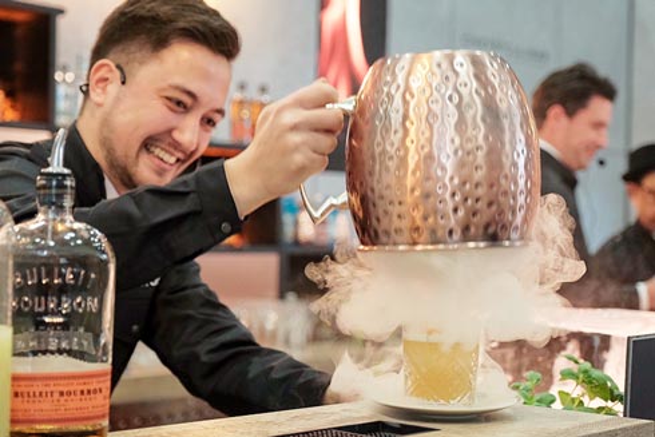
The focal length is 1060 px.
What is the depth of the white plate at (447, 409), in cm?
116.9
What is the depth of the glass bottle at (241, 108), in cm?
468.4
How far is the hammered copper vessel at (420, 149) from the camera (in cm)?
106.4
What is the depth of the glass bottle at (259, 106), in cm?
477.3
